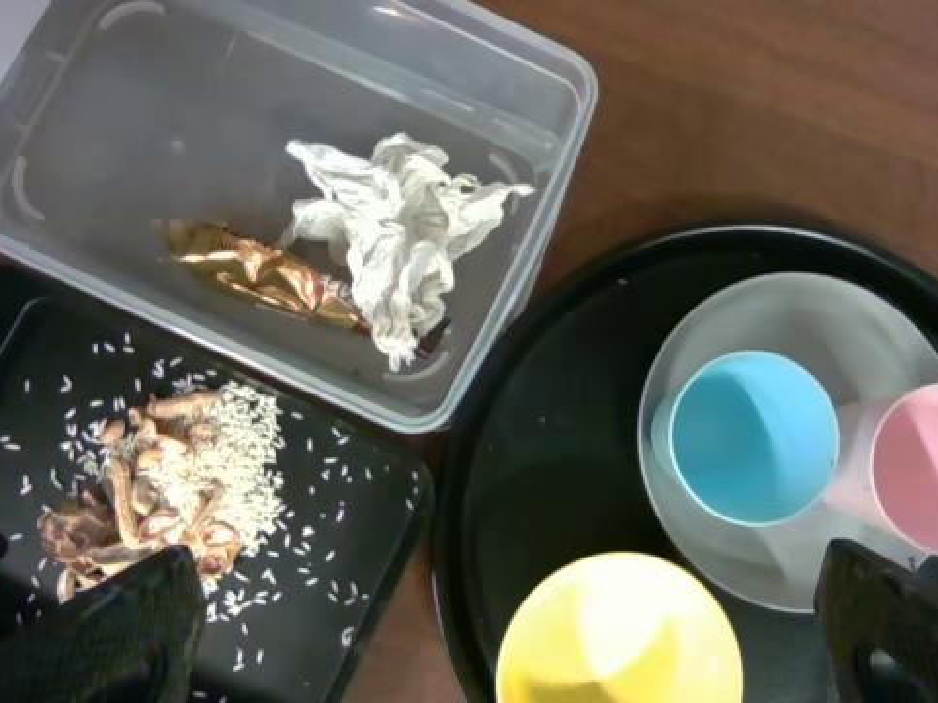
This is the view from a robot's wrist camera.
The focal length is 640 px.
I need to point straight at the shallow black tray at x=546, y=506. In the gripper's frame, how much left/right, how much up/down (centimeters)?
Right 1.7 cm and down 16.4 cm
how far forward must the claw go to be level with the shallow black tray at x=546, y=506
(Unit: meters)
Approx. 0.215 m
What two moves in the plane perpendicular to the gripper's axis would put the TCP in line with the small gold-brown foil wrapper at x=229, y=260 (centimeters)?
Left 15.4 cm and down 3.3 cm
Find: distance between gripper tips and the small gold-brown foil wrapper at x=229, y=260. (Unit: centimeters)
Approx. 30.0 cm
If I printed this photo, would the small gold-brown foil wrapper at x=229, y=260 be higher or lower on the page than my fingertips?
Higher
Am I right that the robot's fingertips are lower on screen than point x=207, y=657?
No
